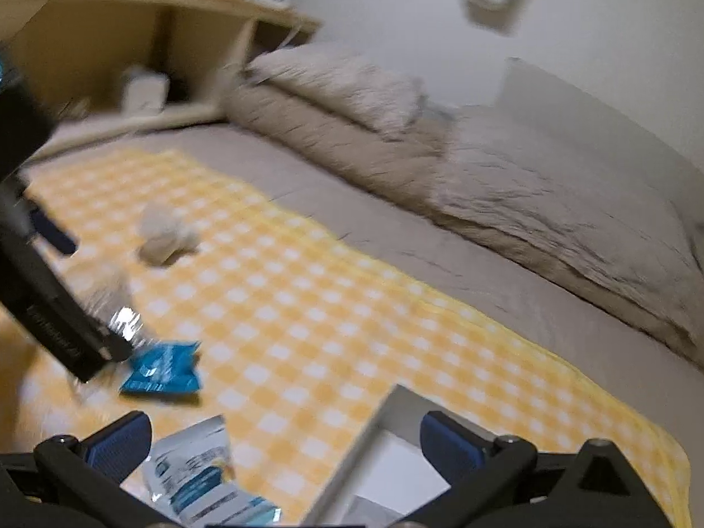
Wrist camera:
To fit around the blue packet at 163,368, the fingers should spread 5.2 centimeters.
